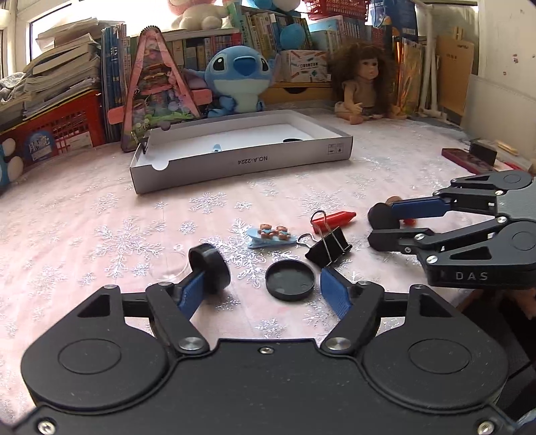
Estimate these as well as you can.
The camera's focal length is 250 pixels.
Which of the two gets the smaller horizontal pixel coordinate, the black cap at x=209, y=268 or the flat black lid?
the black cap
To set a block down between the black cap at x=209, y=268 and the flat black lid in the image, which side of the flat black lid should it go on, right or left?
left
